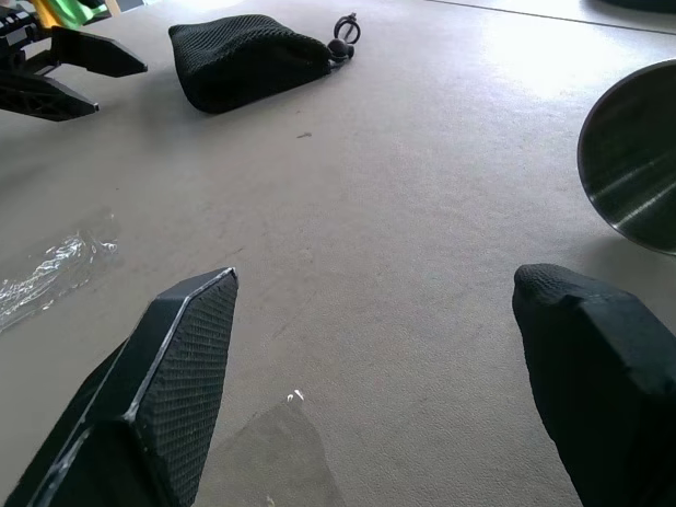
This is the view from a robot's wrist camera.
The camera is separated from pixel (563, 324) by 7.3 centimetres.
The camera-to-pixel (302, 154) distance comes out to 24.4 centimetres.
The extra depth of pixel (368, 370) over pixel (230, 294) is 4.0 centimetres.
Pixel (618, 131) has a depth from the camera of 15.3 centimetres.
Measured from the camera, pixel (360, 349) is 14.6 centimetres away.
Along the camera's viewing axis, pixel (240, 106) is 31.1 centimetres out.
